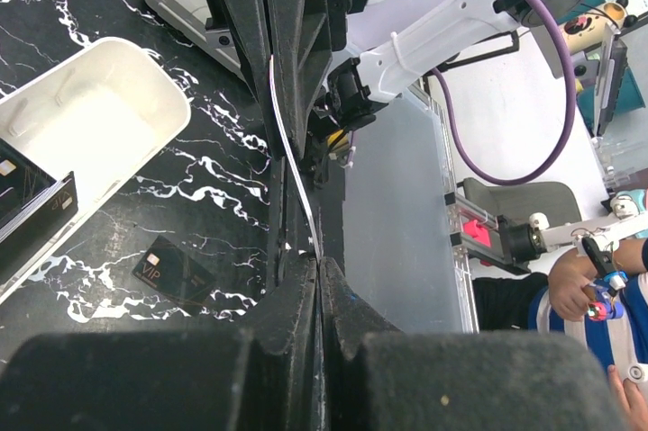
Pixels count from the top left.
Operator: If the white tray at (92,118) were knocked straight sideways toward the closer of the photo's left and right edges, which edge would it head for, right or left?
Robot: left
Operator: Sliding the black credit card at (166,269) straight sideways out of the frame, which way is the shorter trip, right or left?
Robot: left
